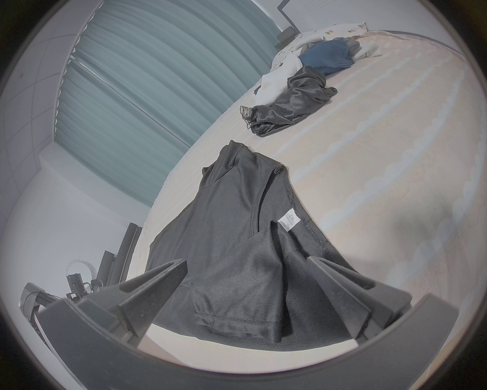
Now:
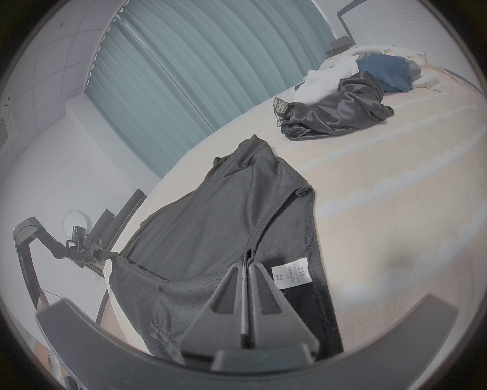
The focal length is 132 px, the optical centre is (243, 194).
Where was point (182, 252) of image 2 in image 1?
[201, 247]
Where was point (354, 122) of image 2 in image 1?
[305, 109]
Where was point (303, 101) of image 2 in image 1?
[263, 103]
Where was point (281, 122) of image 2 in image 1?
[250, 124]
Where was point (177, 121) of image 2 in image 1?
[151, 146]
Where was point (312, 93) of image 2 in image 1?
[269, 94]
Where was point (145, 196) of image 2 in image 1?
[140, 227]
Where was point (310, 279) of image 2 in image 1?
[299, 219]
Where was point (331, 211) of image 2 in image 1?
[300, 176]
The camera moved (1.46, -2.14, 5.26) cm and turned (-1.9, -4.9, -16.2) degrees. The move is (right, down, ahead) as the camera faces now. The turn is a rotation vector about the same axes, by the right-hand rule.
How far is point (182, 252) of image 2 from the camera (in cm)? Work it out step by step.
Same point in image 1: (201, 247)
Lens distortion: too large to triangulate
Depth by eye ≈ 18.5 cm
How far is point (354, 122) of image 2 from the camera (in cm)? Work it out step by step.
Same point in image 1: (305, 109)
Lens distortion: too large to triangulate
Depth by eye ≈ 14.2 cm
